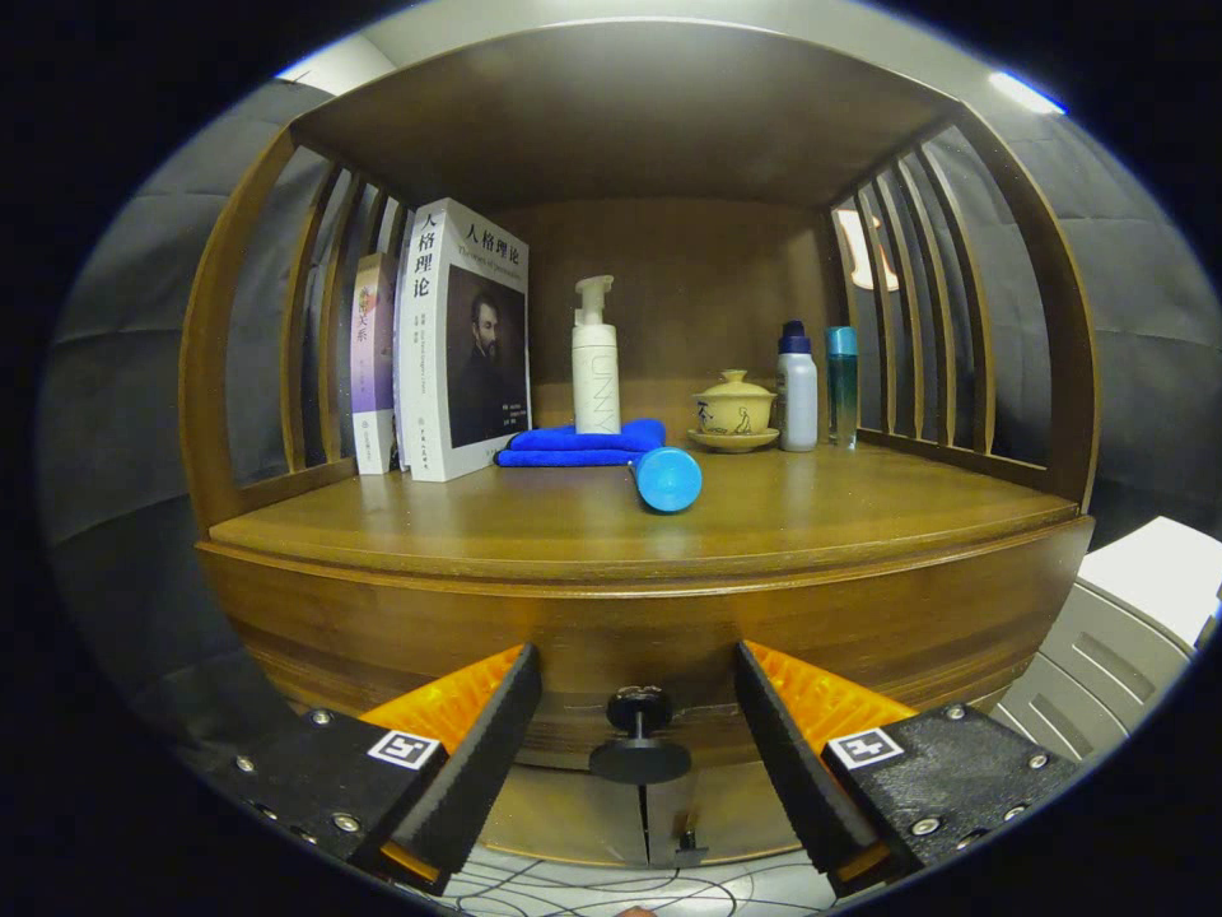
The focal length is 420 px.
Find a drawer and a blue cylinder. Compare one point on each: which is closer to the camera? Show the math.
Drawer: pixel (638, 661), depth ≈ 14.1 cm
Blue cylinder: pixel (665, 479), depth ≈ 20.5 cm
Compare the depths: 14.1 < 20.5
Closer to the camera: drawer
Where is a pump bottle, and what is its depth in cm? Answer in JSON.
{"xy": [593, 357], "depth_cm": 36.8}
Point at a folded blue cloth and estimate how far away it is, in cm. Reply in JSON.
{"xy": [574, 442], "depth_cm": 34.3}
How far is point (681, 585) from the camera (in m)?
0.141
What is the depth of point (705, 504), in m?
0.215
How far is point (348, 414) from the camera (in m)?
0.324
